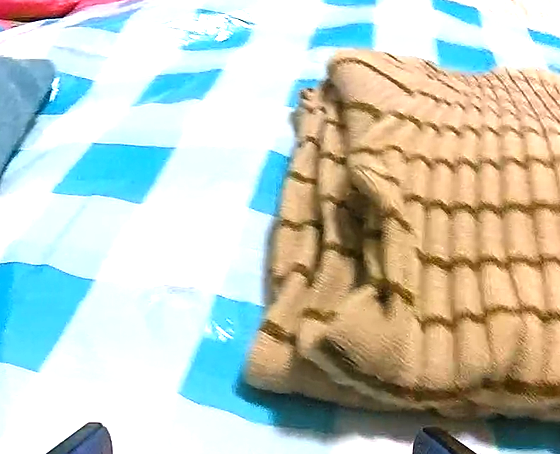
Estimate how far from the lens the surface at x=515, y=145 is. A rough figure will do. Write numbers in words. Twenty-one centimetres.
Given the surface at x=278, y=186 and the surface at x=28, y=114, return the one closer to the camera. The surface at x=278, y=186.
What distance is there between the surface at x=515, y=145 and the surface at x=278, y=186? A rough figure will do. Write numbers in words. Twelve centimetres.
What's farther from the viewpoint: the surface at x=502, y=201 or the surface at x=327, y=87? The surface at x=327, y=87.
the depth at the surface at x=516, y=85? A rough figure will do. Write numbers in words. Thirty centimetres.
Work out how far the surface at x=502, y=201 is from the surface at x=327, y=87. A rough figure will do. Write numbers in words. Thirteen centimetres.
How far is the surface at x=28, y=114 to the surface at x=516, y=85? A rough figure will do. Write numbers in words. Thirty-two centimetres.
